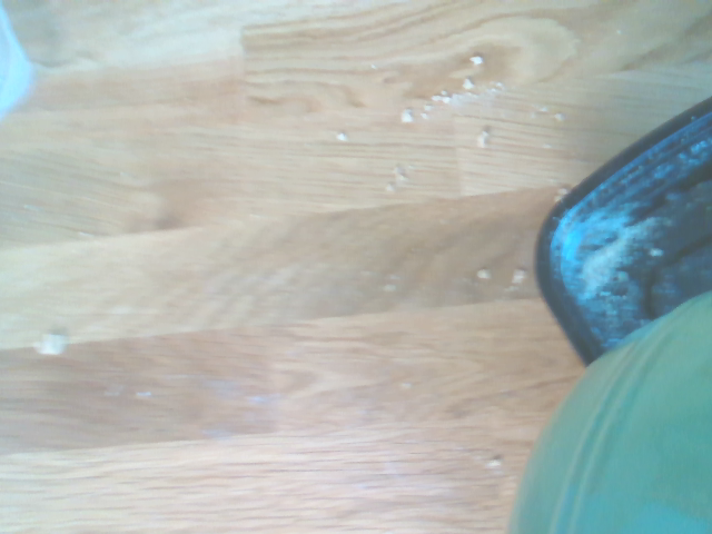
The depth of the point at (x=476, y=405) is 29 cm.
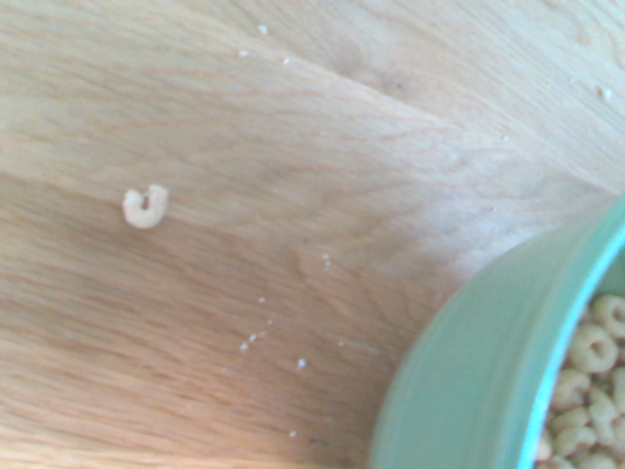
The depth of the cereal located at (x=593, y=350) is 15 cm.
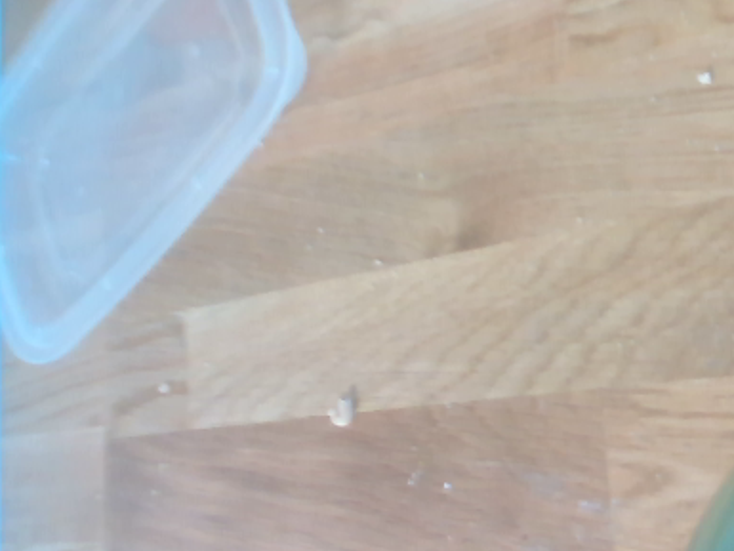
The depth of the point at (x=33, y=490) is 54 cm.
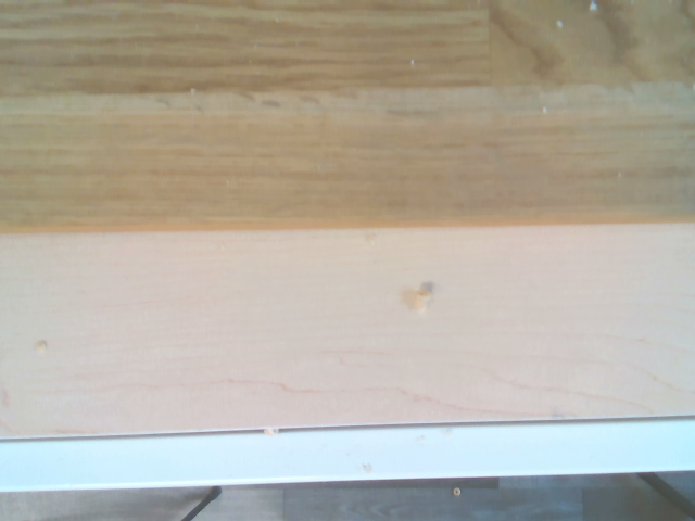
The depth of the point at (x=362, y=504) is 93 cm.
